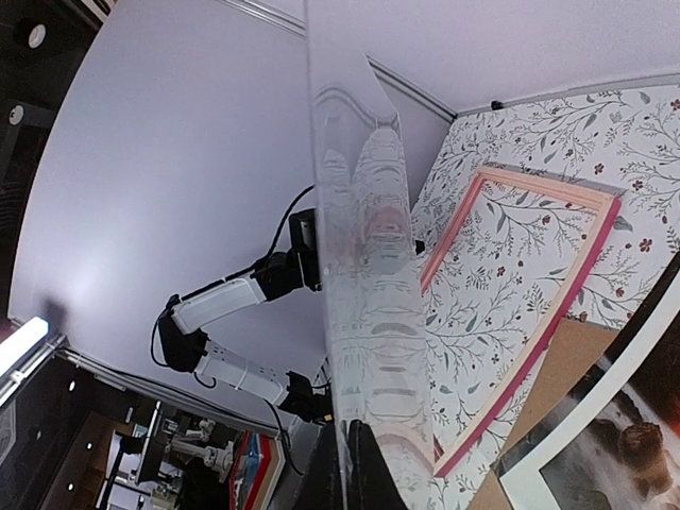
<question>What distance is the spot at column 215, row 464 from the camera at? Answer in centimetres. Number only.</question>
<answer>135.4</answer>
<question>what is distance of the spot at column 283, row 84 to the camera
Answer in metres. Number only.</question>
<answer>0.801</answer>
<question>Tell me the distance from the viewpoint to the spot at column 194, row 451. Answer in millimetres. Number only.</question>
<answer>1361</answer>
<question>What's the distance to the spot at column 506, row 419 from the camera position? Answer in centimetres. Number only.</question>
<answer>38.8</answer>
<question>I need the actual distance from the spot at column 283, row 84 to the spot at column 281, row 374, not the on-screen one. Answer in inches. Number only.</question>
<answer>26.2</answer>
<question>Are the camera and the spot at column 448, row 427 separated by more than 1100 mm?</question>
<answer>no</answer>
